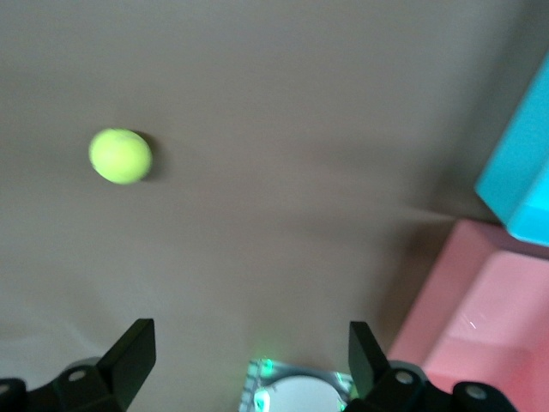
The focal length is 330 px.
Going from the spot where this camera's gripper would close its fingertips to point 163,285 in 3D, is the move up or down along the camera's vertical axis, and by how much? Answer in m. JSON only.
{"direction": "down", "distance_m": 0.065}

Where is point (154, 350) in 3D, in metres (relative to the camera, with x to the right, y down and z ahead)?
(-0.057, 0.067, 0.154)

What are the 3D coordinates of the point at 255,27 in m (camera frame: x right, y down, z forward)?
(-0.024, -0.201, 0.367)

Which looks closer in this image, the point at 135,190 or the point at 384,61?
the point at 384,61

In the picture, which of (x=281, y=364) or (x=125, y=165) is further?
(x=281, y=364)

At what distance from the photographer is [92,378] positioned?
0.345 ft

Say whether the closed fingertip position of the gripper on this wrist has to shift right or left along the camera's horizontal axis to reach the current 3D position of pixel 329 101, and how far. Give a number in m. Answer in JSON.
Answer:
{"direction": "right", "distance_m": 0.075}

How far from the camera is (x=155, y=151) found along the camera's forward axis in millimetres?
433

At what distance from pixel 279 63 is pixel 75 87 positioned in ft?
0.820

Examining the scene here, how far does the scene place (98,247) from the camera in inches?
19.74

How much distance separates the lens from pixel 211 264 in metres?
0.507

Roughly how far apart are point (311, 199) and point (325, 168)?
0.155 ft

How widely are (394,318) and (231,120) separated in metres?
0.402

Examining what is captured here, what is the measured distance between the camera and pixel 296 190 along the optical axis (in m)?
0.449

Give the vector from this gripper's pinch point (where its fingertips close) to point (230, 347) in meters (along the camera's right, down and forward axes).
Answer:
(-0.071, 0.186, 0.419)

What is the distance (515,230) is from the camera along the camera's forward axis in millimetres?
350

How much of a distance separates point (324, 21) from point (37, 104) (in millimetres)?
364

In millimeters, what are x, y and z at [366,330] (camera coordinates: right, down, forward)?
(37, 50, 135)

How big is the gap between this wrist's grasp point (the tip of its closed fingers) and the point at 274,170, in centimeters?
29.5

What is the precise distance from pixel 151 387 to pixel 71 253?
317mm

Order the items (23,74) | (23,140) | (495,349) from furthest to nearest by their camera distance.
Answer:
(495,349), (23,140), (23,74)

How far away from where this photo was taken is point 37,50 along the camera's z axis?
1.264ft

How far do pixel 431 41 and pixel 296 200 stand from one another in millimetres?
244

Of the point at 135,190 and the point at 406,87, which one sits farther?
the point at 135,190

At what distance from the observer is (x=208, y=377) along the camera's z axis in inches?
24.41

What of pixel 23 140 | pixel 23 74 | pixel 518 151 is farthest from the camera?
pixel 23 140

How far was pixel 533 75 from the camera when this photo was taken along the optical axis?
1.234 feet
